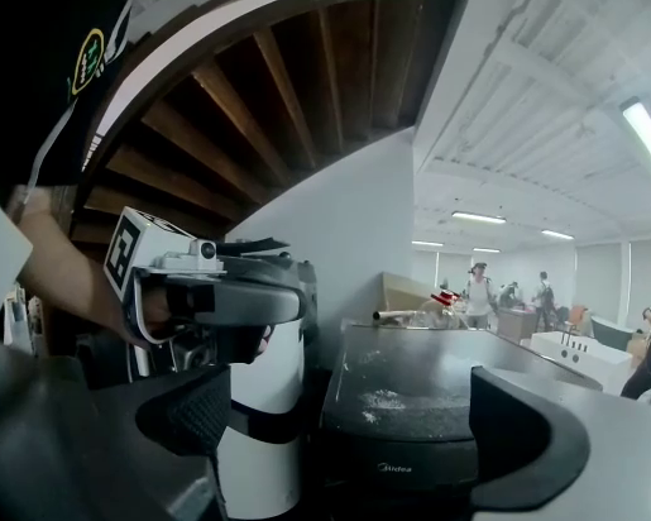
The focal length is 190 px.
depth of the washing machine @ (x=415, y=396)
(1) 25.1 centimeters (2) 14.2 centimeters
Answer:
1
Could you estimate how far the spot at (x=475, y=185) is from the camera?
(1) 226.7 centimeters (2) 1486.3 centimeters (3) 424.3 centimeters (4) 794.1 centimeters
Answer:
1
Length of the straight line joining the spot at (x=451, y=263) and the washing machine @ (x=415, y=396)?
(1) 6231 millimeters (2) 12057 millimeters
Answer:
1
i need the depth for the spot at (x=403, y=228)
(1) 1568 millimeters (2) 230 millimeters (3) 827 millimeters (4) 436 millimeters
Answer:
1
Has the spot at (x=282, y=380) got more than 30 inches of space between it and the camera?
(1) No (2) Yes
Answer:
1
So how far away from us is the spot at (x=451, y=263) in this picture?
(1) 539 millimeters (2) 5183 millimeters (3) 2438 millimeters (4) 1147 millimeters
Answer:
2
